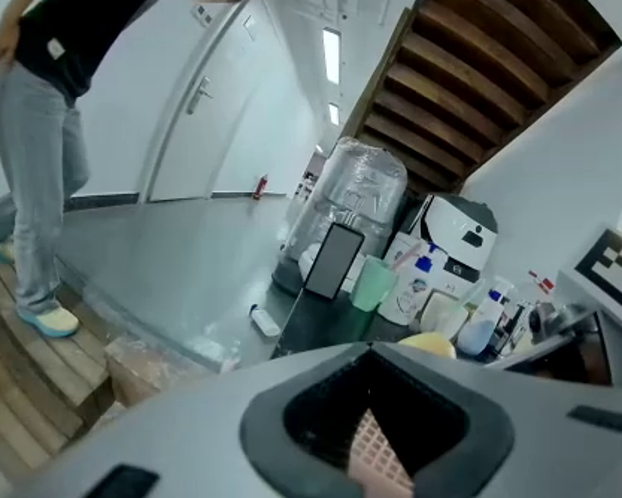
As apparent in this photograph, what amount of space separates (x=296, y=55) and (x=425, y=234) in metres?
2.891

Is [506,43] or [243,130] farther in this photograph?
[243,130]

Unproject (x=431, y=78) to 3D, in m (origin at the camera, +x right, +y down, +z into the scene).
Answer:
(0.890, -1.381, 1.333)

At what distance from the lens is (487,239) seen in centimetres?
118.0

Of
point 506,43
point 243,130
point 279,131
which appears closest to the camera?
point 506,43

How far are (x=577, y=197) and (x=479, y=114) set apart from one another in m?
1.104

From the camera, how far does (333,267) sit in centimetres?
37.2

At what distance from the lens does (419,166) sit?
2.142 m

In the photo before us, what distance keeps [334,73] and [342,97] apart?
3.506ft

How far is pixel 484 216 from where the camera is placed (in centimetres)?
117.5

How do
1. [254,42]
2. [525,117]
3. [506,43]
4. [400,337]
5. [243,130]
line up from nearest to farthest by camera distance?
[400,337] < [506,43] < [525,117] < [254,42] < [243,130]

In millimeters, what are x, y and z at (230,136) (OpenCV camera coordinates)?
(-951, -1238, 2403)

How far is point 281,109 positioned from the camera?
10.031 ft

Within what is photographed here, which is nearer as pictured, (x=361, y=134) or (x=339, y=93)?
(x=361, y=134)

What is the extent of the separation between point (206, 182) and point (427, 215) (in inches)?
91.53

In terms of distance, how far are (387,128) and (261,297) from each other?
1870 millimetres

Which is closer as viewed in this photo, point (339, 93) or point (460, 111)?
point (460, 111)

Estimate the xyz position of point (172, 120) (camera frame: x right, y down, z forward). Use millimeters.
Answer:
(-1135, -969, 1565)

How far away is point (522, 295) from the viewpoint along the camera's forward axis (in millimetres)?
791

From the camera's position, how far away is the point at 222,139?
2.324 metres

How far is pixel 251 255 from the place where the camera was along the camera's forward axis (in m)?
1.813

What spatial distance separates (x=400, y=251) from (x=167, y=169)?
198.6cm

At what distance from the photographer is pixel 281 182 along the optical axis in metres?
4.486
